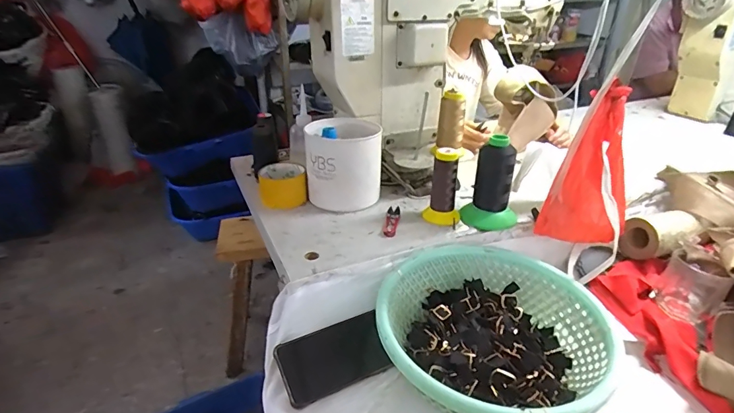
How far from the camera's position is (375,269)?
580mm

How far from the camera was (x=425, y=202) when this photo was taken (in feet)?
2.46

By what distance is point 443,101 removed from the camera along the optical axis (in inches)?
29.26

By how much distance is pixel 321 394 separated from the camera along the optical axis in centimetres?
50.3

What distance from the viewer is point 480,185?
663mm

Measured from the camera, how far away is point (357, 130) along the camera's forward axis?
743 millimetres

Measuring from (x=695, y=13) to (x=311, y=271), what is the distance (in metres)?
1.27

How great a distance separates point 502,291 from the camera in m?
0.60

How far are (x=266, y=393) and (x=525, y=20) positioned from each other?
81.4 cm

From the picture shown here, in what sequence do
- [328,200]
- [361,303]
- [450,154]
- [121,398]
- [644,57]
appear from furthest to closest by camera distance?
[644,57], [121,398], [328,200], [450,154], [361,303]

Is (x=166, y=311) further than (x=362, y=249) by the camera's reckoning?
Yes

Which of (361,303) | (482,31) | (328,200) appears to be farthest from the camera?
(482,31)

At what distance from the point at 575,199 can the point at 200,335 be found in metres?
1.43

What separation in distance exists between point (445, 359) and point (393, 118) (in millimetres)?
473

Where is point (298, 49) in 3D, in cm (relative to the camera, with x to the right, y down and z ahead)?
(-38.9, -89.7, 242.0)

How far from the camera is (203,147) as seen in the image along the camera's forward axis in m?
2.02

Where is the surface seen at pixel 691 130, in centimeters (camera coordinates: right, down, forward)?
(92.1, -21.6, 120.6)

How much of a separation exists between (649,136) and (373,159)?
90.3cm

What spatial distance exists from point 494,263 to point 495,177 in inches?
5.19

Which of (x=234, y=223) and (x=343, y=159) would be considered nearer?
(x=343, y=159)

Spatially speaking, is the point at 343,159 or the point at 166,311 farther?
the point at 166,311

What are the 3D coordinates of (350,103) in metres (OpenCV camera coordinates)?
(-0.030, -0.184, 0.764)

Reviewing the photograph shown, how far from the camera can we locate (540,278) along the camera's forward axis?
0.58m
